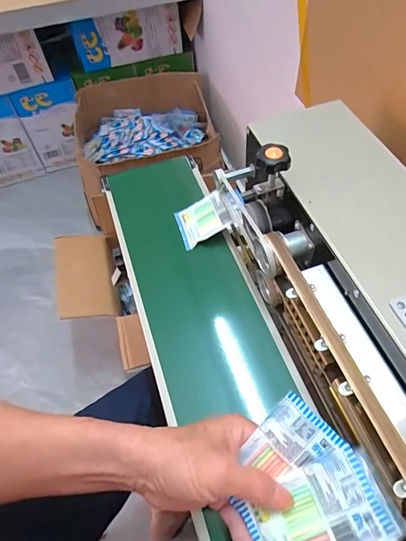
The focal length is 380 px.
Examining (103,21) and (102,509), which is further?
(103,21)

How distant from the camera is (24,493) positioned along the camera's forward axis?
12.90 inches

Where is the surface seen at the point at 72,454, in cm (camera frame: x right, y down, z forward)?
(-10.5, 14.9, 32.0)

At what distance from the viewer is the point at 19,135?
1.351m

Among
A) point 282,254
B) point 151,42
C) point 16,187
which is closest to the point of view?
point 282,254

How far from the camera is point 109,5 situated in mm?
1053

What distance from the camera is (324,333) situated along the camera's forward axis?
358 mm

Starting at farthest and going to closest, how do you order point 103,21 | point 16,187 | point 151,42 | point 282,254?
point 16,187 > point 151,42 > point 103,21 > point 282,254

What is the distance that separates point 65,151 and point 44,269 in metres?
0.493

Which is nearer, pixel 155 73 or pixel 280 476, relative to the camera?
pixel 280 476

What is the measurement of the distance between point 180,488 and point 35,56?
1.291m

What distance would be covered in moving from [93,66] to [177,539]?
1446 millimetres

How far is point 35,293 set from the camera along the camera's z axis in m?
1.234

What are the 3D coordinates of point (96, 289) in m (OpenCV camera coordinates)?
(-0.286, 0.050, 1.042)

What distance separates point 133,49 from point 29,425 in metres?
1.272

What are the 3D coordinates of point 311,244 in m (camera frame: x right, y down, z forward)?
(0.121, -0.030, 0.421)

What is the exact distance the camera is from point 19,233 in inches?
57.05

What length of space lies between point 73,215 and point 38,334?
0.484 meters

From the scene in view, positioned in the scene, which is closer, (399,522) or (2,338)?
(399,522)

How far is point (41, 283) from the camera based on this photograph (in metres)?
1.241

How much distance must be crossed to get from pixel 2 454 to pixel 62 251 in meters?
0.728

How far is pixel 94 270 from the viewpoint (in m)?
1.028

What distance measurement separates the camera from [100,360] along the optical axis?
1.165 metres
